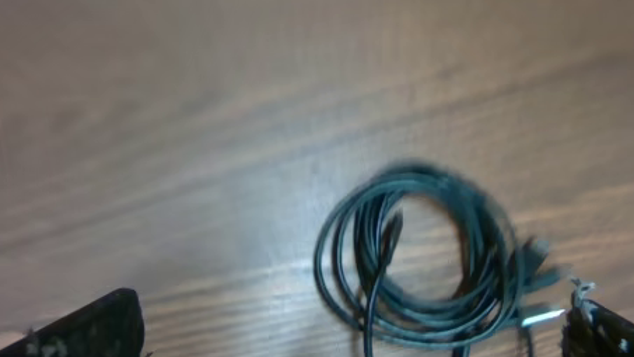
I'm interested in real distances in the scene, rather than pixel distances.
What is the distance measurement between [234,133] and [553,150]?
24.6 centimetres

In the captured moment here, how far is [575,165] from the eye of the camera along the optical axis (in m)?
0.345

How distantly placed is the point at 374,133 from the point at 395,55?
0.227ft

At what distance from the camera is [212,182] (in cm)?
29.8

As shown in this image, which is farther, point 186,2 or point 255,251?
point 186,2

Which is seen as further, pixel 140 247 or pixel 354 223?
pixel 354 223

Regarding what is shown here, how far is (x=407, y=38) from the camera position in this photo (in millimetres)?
351

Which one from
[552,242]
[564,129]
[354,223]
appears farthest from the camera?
[564,129]

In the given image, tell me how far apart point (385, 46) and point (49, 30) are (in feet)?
0.755

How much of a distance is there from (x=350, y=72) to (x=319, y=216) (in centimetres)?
11.1

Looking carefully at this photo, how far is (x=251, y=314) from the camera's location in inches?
11.06

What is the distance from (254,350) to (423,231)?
132 mm

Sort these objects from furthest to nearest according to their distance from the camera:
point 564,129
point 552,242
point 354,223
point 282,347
point 564,129 → point 552,242 → point 354,223 → point 282,347

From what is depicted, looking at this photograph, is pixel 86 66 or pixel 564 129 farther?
pixel 564 129

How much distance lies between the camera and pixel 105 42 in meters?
0.311

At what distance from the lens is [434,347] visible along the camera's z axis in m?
0.282

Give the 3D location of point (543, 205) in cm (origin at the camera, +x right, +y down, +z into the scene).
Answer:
(17.2, 2.0, 33.1)

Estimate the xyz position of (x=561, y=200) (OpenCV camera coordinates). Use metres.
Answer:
(0.189, 0.017, 0.335)

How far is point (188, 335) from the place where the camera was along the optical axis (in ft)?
0.896

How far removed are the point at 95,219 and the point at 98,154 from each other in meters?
0.040

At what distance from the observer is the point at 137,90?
1.003 ft

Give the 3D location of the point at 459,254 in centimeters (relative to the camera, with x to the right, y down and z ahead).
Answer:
(10.0, 5.2, 31.1)

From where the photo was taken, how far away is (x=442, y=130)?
1.096 ft
